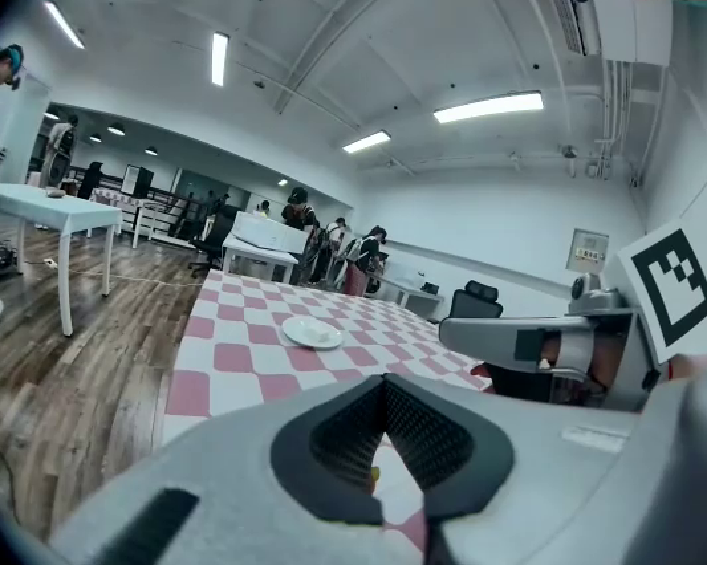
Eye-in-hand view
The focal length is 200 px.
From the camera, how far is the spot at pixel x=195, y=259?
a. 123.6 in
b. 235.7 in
a.
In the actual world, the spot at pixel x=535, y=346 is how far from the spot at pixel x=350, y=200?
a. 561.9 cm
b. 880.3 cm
a.
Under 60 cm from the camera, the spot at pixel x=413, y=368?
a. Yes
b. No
a.
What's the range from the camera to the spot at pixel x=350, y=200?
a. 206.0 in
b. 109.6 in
a.
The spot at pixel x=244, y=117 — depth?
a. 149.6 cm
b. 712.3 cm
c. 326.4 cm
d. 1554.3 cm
c.
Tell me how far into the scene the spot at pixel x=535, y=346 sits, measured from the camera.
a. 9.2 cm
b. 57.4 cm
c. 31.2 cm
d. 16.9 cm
a.
